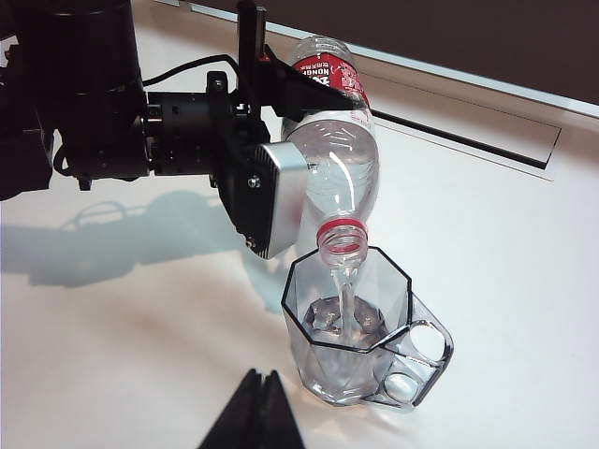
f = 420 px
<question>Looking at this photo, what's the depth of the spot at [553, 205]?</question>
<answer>45.0 centimetres</answer>
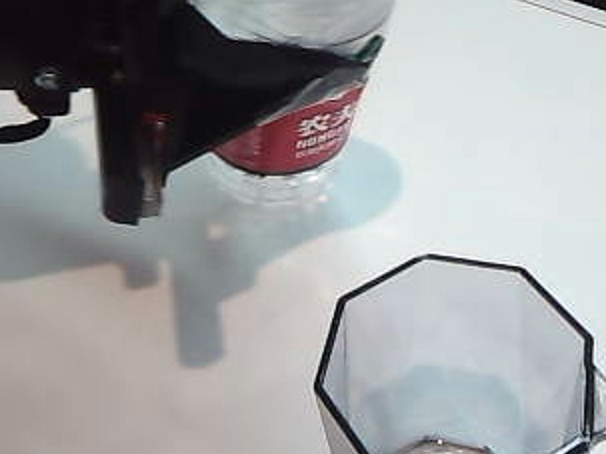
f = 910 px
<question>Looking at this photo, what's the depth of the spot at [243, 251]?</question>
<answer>43.1 centimetres</answer>
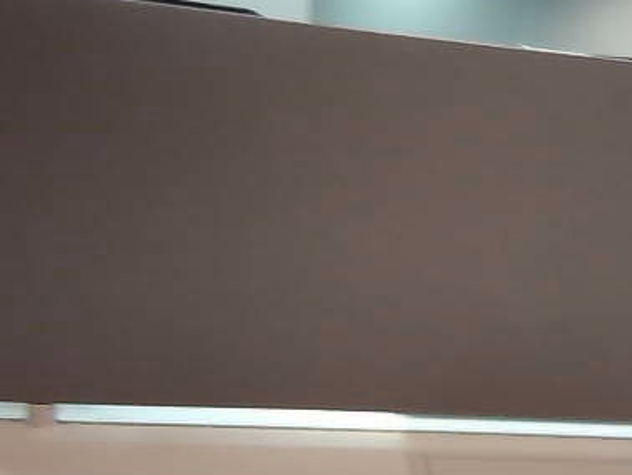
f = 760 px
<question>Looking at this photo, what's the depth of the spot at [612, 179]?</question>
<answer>62.1 centimetres</answer>
